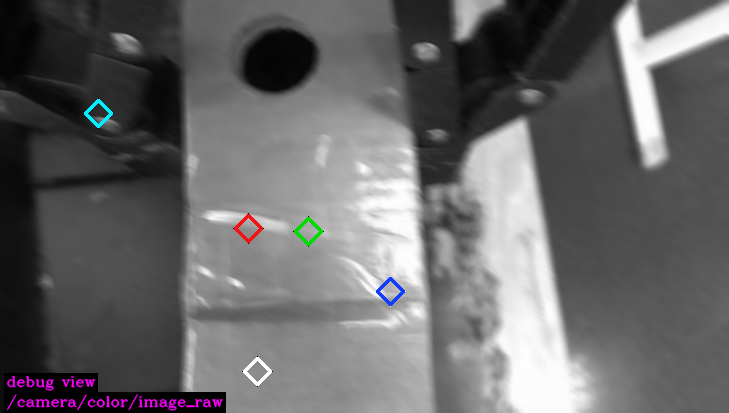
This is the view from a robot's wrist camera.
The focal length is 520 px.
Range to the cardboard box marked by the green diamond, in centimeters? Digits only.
11.8
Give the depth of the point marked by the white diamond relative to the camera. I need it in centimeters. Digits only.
11.1
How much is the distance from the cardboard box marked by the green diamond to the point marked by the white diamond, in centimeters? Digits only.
3.2
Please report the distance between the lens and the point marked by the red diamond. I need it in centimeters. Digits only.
11.7
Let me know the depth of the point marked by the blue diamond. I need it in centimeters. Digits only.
11.6
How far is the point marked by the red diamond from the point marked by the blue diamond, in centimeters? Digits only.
3.5
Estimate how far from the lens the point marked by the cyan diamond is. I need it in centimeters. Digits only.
11.1
